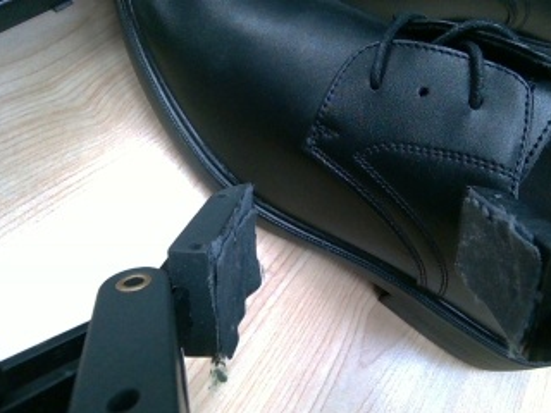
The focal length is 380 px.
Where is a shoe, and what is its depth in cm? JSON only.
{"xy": [396, 129], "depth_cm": 12.9}
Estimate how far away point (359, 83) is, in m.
0.133
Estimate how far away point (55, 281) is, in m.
0.144
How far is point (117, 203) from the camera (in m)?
0.162
